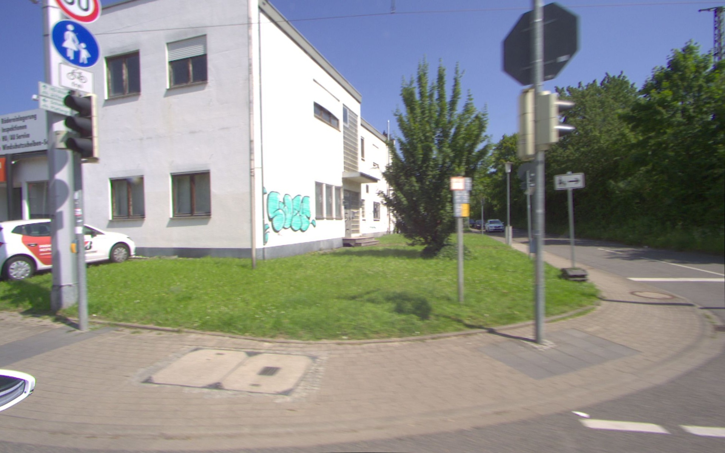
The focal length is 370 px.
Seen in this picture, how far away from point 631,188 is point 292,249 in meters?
25.0

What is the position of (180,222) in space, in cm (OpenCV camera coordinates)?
(-621, -35, 1262)

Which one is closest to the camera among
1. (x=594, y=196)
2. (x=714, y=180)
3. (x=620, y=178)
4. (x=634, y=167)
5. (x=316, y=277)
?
(x=316, y=277)

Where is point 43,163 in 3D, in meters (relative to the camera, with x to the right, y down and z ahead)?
(-12.79, -2.68, 14.83)

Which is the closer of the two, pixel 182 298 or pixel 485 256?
pixel 182 298

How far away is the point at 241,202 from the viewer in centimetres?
1184

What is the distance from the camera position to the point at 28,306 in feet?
20.9

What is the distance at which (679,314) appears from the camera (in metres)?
6.42

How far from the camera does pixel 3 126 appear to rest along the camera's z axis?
15.1 metres

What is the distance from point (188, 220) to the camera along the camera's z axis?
41.0 ft

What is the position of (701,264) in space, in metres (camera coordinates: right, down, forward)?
(12.11, 1.06, 13.28)

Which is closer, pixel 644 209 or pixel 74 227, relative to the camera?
pixel 74 227

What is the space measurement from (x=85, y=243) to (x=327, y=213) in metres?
11.8

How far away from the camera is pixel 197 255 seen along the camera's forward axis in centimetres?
1246

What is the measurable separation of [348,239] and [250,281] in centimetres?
1115

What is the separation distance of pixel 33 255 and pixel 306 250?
8.25 m

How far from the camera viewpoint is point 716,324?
5870 mm

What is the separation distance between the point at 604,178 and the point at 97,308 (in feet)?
108

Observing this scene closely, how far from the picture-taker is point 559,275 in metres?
9.31

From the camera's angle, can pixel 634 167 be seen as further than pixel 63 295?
Yes

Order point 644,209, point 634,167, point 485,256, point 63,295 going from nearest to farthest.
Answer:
point 63,295 → point 485,256 → point 634,167 → point 644,209

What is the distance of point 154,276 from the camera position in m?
7.95

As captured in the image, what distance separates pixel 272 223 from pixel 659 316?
34.4 ft
